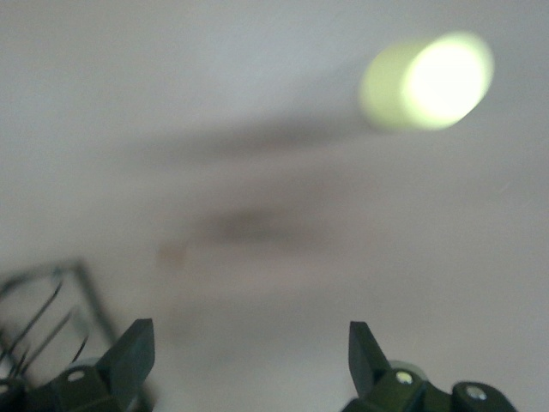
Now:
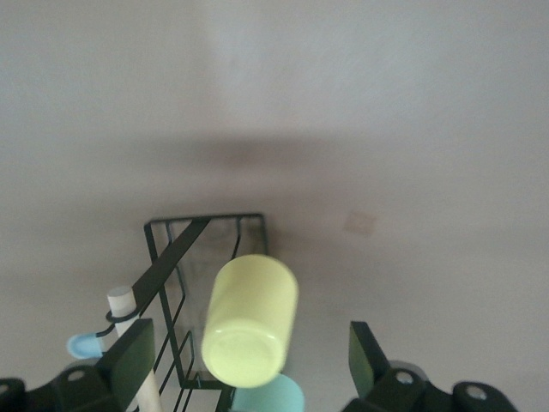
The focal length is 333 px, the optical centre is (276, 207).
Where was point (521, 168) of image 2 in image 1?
[305, 178]
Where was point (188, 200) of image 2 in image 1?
[5, 258]
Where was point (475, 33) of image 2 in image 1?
[220, 62]
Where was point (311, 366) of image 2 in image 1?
[176, 390]
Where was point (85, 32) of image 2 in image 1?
out of view
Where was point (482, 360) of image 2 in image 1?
[330, 356]
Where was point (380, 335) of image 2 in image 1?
[229, 350]
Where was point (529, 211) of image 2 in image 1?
[326, 216]
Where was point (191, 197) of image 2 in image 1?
[8, 255]
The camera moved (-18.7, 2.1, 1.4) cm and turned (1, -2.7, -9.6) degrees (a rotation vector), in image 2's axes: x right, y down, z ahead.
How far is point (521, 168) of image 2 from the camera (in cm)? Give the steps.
In image 1: (305, 178)
Lens distortion: small
Corrected for the turn = (305, 178) rotated by (-1, 2.7, 9.6) degrees = (325, 190)
Parallax in x = 325 - 521 = -196 px
Pixels from centre = 325 - 276 = 49 px
Depth = (focal length × move right - pixels from centre × move ahead) / parallax = (333 × (-18.7) - 49 × 1.4) / (-196) = (-6227.1 - 68.6) / (-196) = -6295.7 / (-196) = 32.1 cm
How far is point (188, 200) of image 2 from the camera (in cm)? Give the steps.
In image 1: (5, 258)
Lens distortion: small
Corrected for the turn = (5, 258) rotated by (-1, 2.7, 9.6) degrees = (25, 219)
Parallax in x = 25 - 188 = -163 px
Pixels from centre = 25 - 276 = -251 px
Depth = (focal length × move right - pixels from centre × move ahead) / parallax = (333 × (-18.7) - (-251) × 1.4) / (-163) = (-6227.1 - (-351.4)) / (-163) = -5875.7 / (-163) = 36.0 cm
